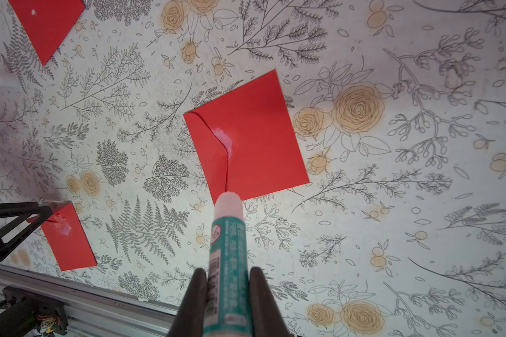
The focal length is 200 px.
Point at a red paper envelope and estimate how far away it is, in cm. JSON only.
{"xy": [241, 130], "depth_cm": 20.5}
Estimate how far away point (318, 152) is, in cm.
18.4
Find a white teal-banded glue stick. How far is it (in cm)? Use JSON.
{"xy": [227, 332], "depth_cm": 6.3}
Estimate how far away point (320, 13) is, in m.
0.164
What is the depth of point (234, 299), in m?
0.072
